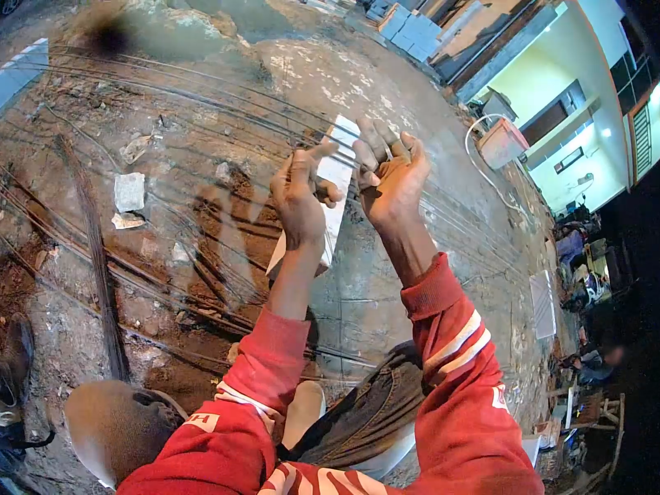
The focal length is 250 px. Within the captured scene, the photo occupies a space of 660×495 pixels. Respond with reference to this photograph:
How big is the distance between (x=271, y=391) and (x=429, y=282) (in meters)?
0.242

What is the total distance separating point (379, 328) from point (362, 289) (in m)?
0.151

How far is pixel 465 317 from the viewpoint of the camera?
0.281 m

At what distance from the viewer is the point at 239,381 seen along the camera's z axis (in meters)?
0.285

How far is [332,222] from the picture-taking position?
61.3 centimetres

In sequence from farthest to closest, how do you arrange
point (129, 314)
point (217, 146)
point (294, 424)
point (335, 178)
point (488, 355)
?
1. point (217, 146)
2. point (335, 178)
3. point (294, 424)
4. point (129, 314)
5. point (488, 355)

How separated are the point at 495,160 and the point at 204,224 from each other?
3.323 m

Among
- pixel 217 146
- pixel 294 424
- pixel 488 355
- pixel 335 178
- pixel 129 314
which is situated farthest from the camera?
pixel 217 146

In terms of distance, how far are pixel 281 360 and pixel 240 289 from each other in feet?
1.309

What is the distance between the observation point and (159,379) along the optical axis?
441 mm

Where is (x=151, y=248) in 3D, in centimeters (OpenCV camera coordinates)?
(-48.2, 0.7, 56.3)

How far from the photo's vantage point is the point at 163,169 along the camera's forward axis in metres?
0.638

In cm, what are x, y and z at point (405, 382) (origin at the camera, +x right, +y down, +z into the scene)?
(11.5, 19.7, 32.4)

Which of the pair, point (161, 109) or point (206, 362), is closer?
point (206, 362)

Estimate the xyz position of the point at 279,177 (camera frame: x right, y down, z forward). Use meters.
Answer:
(-0.061, -0.086, 0.296)

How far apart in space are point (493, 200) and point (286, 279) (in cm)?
245.8

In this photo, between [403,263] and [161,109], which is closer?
[403,263]

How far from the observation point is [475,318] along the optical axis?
27.9 centimetres

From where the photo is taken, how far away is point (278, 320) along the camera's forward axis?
11.83 inches

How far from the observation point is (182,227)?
24.56 inches

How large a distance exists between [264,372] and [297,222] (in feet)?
0.630

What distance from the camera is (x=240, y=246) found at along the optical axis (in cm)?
70.6

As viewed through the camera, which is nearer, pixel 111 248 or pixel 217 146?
pixel 111 248
